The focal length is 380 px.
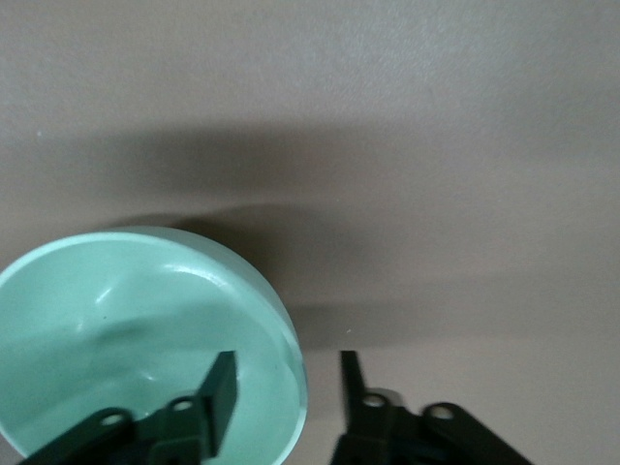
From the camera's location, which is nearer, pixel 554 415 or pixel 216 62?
pixel 216 62

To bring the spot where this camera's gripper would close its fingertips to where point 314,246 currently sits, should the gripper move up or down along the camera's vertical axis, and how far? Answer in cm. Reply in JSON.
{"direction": "up", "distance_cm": 5.4}

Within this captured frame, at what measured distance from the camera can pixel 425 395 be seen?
0.689ft

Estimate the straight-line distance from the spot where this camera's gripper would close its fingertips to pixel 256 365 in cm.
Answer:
3.4

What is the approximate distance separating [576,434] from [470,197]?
0.161 m

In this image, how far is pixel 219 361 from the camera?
0.148 metres

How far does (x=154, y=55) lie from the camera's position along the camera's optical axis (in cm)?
15.9

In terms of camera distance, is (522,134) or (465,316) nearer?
(522,134)

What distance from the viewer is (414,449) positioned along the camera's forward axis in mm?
102

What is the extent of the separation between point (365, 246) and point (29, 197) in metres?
0.164

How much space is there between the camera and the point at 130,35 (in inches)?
6.15

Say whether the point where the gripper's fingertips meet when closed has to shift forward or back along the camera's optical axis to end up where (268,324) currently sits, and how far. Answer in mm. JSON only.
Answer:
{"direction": "forward", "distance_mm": 21}

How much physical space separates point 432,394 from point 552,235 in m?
0.106

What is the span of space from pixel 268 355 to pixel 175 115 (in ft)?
0.401

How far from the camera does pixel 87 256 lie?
0.160m

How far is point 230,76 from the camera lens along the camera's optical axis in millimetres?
160

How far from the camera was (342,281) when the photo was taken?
0.621 ft

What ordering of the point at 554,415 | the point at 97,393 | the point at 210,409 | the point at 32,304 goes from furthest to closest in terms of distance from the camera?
the point at 554,415 → the point at 97,393 → the point at 32,304 → the point at 210,409

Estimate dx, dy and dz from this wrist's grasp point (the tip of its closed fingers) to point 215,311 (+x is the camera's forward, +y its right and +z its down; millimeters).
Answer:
(25, -38, -21)

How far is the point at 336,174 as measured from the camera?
0.173 meters

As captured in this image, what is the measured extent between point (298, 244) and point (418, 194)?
62 mm

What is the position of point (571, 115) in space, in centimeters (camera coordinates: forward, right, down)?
(16.2, 11.3, -5.2)

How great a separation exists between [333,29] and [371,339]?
15.0 cm

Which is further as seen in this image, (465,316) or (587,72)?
(465,316)

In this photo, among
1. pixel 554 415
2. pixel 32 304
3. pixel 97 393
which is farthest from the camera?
pixel 554 415

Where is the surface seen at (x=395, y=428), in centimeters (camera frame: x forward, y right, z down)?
(10.6, 2.4, 5.6)

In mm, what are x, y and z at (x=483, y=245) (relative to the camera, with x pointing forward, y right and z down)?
(182, 84, 6)
